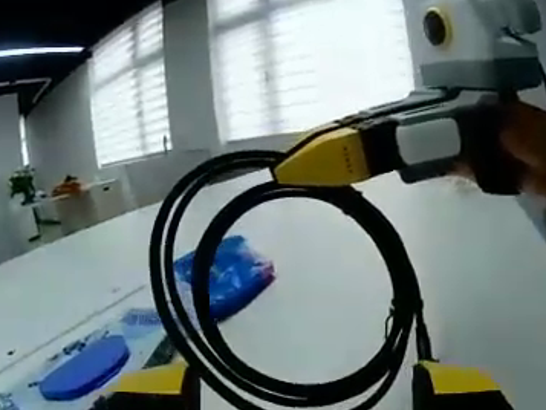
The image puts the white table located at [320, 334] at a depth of 11.2 inches.
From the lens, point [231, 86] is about 107.1 inches away.
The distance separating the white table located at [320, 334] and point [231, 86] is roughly 107.6 inches.
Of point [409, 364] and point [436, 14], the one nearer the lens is point [436, 14].
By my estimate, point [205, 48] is 106.3 inches from the camera.
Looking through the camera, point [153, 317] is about 12.4 inches away.
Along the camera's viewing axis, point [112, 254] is 24.5 inches out.
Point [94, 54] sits 147.9 inches from the camera.
